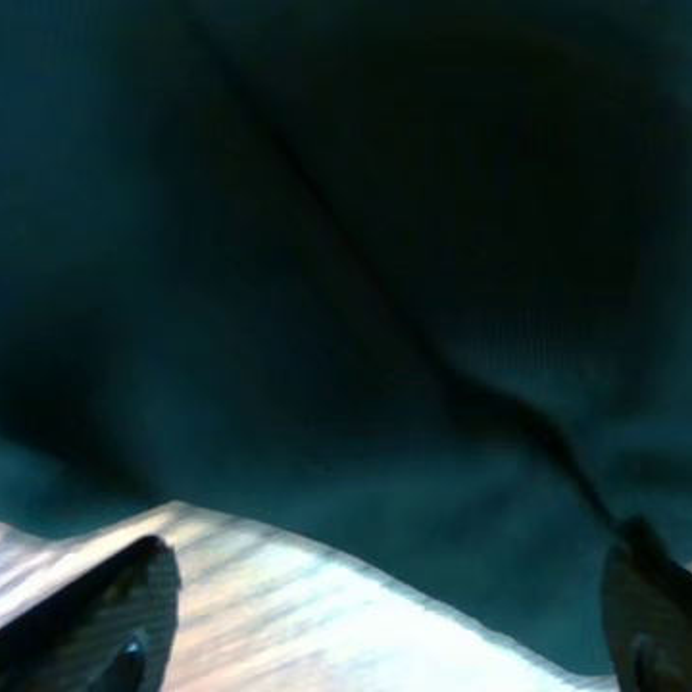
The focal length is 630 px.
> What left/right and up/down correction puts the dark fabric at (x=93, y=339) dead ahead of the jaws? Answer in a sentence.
The gripper is lined up with the dark fabric at (x=93, y=339) once it moves 0.059 m to the left and 0.021 m up.
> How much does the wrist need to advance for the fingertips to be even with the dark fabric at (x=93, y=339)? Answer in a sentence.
For the fingertips to be even with the dark fabric at (x=93, y=339), the arm must advance 0.040 m.
